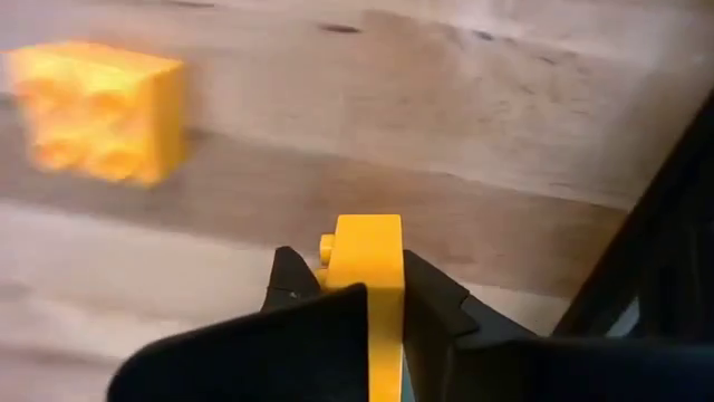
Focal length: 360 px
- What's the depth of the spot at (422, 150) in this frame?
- 11.7 cm
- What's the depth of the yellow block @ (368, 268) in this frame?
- 8.9 cm
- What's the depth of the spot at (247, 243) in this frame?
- 14.1 cm
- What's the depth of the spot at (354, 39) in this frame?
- 10.1 cm
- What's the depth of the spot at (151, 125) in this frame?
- 9.7 cm
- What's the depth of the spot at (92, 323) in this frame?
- 17.2 cm
